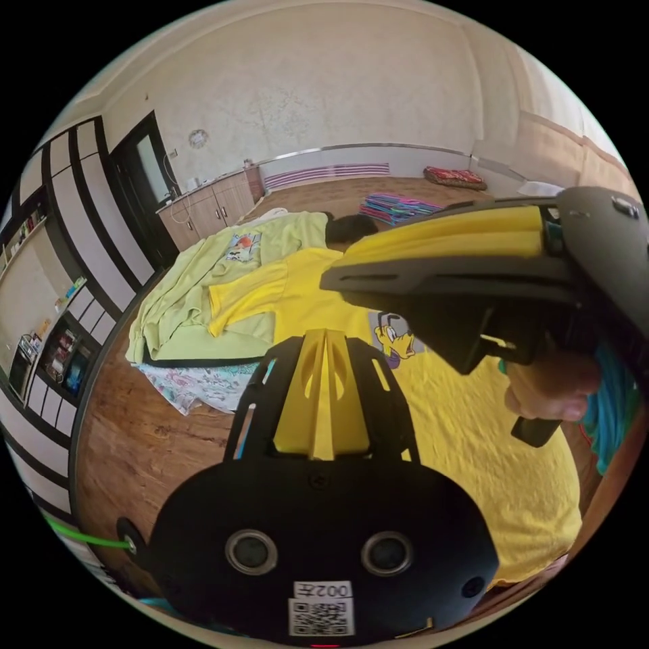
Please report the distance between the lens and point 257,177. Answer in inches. 68.4 in
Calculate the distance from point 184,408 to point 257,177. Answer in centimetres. 241.3 cm
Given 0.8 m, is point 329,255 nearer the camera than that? yes
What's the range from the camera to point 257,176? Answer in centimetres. 173.9 cm
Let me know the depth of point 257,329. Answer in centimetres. 37.2 cm
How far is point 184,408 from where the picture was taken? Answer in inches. 27.0 in
